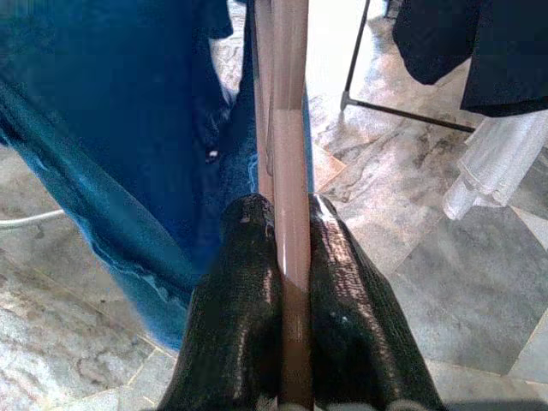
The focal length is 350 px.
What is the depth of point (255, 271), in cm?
6.2
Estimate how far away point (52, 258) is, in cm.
91.7
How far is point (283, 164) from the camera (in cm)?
7.1
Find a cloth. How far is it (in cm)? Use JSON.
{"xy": [505, 145], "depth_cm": 63.8}
